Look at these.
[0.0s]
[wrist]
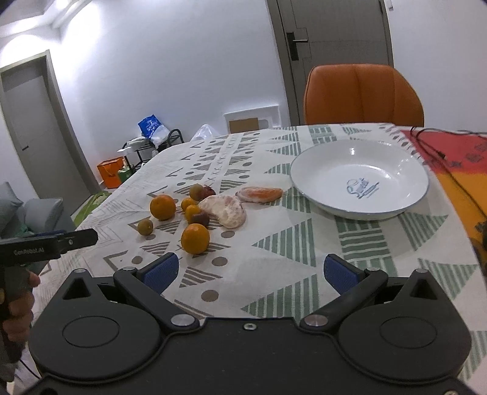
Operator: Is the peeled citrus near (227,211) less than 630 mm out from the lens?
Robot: yep
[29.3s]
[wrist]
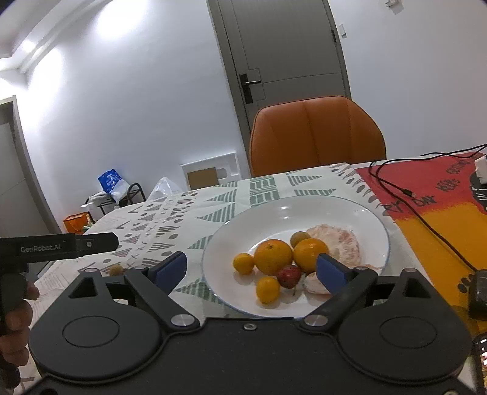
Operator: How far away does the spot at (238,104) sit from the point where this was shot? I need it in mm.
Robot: 1571 mm
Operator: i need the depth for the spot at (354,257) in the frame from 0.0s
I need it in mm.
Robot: 219 mm
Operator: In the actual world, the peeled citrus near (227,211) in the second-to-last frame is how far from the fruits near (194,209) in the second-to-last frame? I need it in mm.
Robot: 52 mm
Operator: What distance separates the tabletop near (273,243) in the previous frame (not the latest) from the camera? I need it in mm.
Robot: 262 mm
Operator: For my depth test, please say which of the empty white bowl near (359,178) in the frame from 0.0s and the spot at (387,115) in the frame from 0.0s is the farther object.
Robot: the spot at (387,115) in the frame from 0.0s
